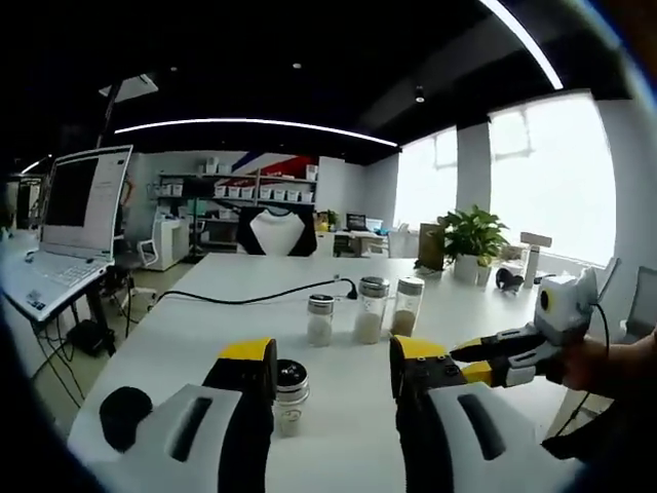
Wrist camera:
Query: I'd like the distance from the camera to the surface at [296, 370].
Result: About 0.18 metres
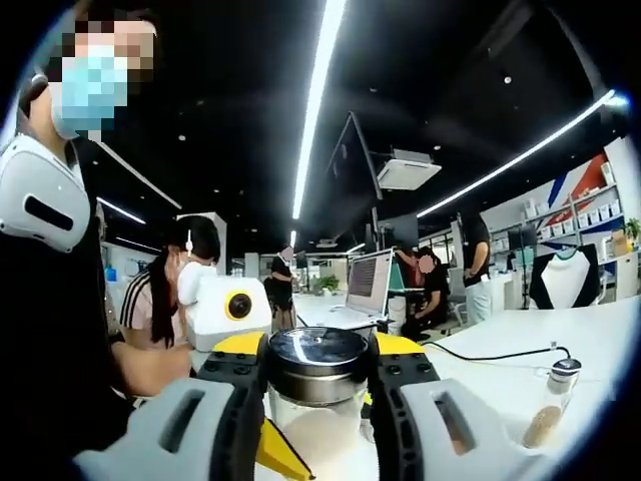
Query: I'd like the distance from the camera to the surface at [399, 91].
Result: About 1.96 metres
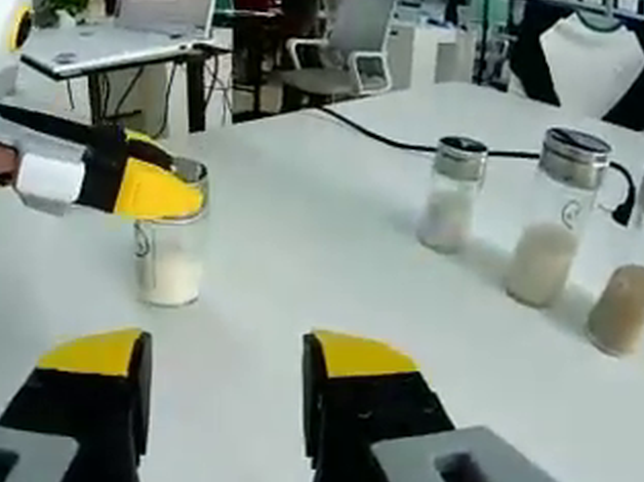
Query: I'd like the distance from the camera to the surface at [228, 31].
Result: About 1.91 metres
